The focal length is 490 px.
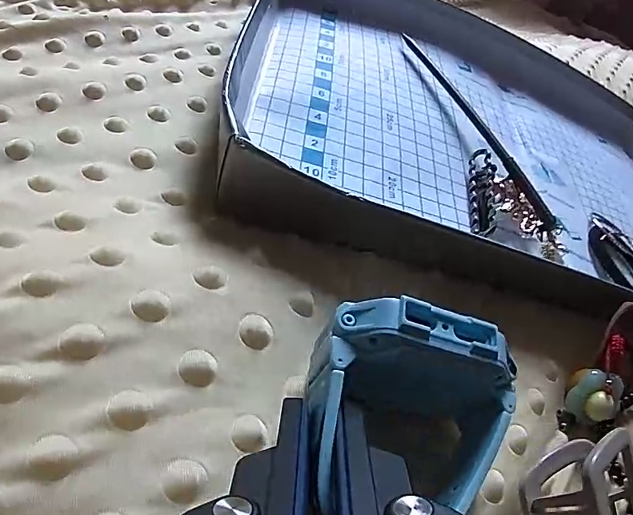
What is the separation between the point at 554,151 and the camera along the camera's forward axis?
1.018 feet

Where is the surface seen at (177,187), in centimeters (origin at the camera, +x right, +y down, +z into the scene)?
(-5.1, -2.6, 17.6)

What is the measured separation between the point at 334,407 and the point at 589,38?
3.496 ft

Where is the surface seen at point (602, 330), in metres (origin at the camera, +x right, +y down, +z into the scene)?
(0.138, 0.033, 0.208)

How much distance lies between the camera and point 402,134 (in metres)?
0.25

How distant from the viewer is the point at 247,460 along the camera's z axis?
9.1 cm

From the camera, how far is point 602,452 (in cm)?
11.0

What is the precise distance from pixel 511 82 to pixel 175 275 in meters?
0.33

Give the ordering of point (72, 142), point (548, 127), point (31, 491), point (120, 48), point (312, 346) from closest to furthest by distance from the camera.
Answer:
point (31, 491), point (312, 346), point (72, 142), point (120, 48), point (548, 127)

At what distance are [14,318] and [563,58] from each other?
50.1 cm

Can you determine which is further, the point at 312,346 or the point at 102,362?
the point at 312,346

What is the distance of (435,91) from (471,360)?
222 millimetres

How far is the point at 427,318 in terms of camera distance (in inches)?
4.75

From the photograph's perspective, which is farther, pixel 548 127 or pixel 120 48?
pixel 548 127

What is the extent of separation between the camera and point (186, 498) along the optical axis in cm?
9.7

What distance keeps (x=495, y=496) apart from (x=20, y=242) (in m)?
0.16

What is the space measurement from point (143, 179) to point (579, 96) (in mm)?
373

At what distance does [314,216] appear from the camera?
16.9cm

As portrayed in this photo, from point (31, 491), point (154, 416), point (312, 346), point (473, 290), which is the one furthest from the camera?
point (473, 290)

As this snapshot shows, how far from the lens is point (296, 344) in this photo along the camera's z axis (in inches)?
5.46

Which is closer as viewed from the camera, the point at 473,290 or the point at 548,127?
the point at 473,290

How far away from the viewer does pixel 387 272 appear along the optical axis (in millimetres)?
177

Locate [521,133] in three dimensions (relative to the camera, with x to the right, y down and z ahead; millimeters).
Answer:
(139, -86, 307)
